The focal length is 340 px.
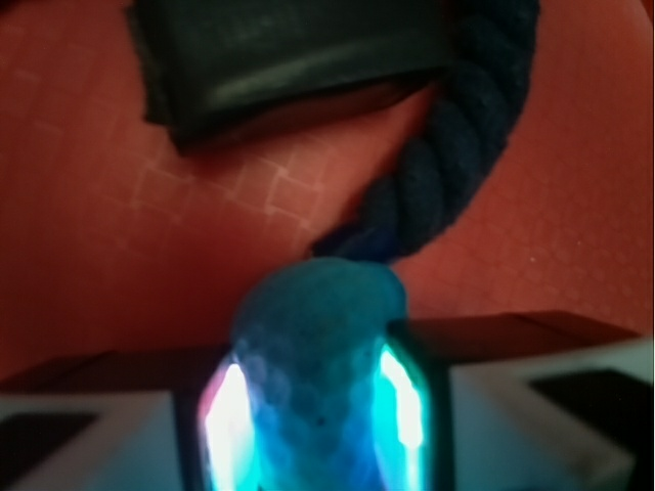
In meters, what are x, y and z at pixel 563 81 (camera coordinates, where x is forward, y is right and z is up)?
(0.082, 0.066, 0.044)

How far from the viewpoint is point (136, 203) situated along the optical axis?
6.4cm

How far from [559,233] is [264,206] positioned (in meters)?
0.077

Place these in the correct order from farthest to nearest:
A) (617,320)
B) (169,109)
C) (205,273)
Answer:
(617,320), (205,273), (169,109)

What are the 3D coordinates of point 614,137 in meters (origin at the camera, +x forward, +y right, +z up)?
(0.088, 0.087, 0.032)

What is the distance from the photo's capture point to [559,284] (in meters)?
0.087

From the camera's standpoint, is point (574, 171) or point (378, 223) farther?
point (574, 171)

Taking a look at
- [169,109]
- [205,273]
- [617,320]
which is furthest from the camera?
[617,320]

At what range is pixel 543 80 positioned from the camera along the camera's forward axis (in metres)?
0.081

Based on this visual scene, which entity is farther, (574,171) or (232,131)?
(574,171)

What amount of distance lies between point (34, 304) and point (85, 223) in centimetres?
1.9

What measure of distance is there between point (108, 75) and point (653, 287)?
0.159 metres

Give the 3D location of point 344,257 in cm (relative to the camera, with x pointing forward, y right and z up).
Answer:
(6.6, 0.6, -0.1)

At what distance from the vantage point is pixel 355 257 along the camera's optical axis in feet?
0.217

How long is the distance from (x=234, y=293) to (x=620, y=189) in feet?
0.362

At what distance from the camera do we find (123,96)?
62mm

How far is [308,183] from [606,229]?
8.7cm

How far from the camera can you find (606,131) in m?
0.087

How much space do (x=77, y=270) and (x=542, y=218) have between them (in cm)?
10.8

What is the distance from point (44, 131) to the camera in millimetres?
59

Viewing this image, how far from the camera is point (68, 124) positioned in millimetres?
60

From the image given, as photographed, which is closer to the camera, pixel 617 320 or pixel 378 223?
pixel 378 223

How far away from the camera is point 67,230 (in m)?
0.062
